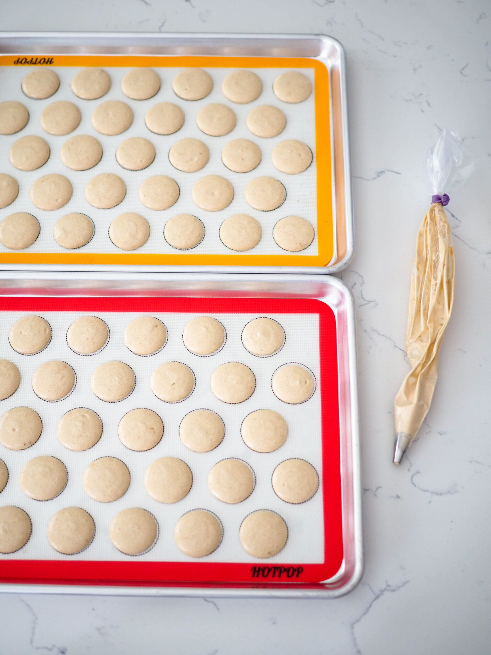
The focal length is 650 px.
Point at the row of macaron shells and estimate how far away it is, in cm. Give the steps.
Position in the image: (180, 84)
Opposite edges: (23, 82), (309, 86)
Apparent size = sqrt((309 - 23)^2 + (86 - 82)^2) = 286 px
Physical size: about 30.8 cm
Depth = focal length * physical size / apparent size = 650 * 30.8 / 286 = 70.0 cm
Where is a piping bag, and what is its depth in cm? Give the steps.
Position in the image: (430, 289)
Opposite edges: (398, 462), (451, 132)
Apparent size = sqrt((451 - 398)^2 + (462 - 132)^2) = 334 px
Physical size: about 31.9 cm
Depth = focal length * physical size / apparent size = 650 * 31.9 / 334 = 62.1 cm
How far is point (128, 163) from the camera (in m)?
0.671
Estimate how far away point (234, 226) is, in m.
0.648
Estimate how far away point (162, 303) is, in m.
0.635
